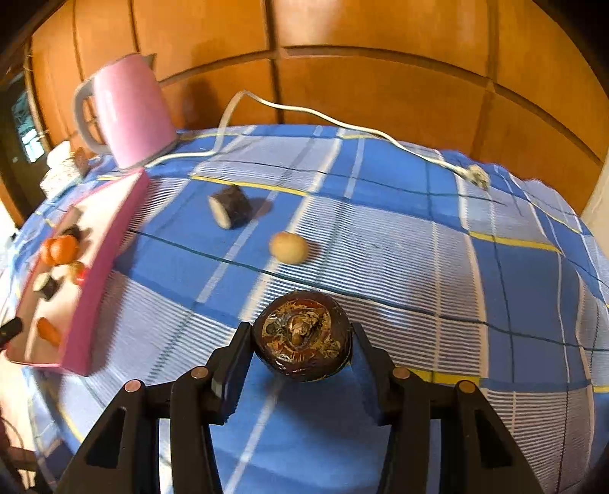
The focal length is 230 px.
To make 'the small tan fruit at (x=288, y=247) is ___ the camera than the dark brown round fruit at (x=303, y=331)' false, which would you put in the blank, closer to or farther from?

closer to

If the two were slid sideways, each keeping its distance from the camera, until they overlapped in the picture, which of the dark brown round fruit at (x=303, y=331) or the small tan fruit at (x=288, y=247) would be on top?

the dark brown round fruit

